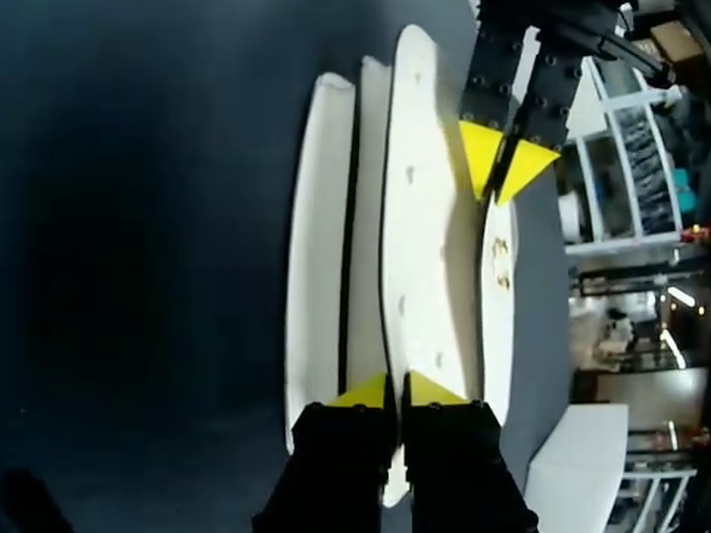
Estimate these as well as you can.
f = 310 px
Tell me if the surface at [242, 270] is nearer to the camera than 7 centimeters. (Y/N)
N
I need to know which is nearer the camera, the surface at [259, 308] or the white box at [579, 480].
surface at [259, 308]
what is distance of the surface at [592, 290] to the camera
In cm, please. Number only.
201.7
